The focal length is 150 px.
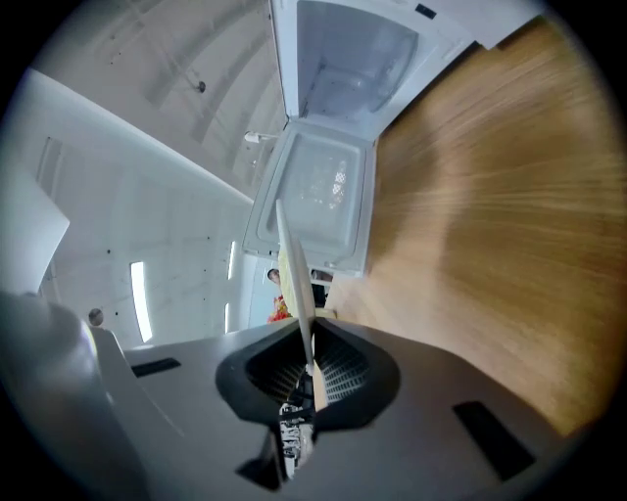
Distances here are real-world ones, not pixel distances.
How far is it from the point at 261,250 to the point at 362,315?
0.231 m

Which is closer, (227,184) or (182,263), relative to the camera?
(227,184)

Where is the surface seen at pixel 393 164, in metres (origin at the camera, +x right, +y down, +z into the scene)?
(0.160, -0.169, 0.260)

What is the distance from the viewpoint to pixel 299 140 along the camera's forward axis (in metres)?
0.315

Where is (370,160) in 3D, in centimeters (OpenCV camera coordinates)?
(14.1, -21.8, 33.0)

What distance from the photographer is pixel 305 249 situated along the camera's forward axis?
28.3cm

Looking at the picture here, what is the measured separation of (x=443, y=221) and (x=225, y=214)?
539.2 centimetres

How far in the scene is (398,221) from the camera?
0.734ft

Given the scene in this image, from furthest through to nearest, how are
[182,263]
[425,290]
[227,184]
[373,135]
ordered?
[182,263]
[227,184]
[373,135]
[425,290]

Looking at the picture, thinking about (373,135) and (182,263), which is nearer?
(373,135)

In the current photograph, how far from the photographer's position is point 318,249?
0.287 m

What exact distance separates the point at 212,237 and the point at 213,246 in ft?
1.082

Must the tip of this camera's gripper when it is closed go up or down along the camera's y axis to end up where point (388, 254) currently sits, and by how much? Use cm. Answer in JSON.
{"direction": "up", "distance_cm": 4.0}

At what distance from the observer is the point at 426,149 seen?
6.53 inches

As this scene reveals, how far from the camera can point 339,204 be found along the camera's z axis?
312mm

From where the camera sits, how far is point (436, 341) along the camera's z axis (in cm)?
10.7

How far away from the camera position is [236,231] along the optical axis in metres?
5.114

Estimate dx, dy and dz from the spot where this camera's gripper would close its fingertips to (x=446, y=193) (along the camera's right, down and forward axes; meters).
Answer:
(0.159, -0.116, 0.026)

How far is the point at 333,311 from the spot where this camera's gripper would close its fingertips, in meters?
0.354

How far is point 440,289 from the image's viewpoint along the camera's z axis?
12.3 centimetres

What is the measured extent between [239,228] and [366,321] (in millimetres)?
5824

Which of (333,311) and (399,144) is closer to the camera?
(399,144)

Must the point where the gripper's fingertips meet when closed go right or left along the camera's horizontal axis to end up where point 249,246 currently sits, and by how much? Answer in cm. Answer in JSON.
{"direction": "left", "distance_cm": 11.8}

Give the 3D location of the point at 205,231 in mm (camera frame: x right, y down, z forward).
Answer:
(-3129, -456, 3672)

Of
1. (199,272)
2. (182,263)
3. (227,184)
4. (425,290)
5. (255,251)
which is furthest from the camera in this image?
(199,272)

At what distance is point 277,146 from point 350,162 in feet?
0.585
